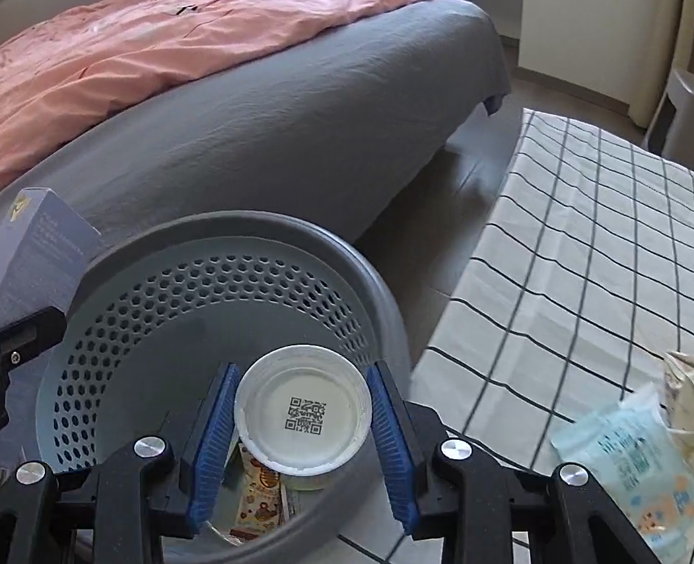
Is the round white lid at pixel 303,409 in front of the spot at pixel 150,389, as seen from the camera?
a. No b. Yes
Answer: b.
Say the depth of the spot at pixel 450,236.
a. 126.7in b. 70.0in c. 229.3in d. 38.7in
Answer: d.
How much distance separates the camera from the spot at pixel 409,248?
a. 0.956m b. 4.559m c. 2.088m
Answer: a.
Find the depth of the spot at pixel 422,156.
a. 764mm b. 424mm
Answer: a.
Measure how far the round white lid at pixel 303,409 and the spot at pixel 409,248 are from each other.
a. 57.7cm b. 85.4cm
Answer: b.
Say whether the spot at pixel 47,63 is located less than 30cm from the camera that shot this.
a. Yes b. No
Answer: b.
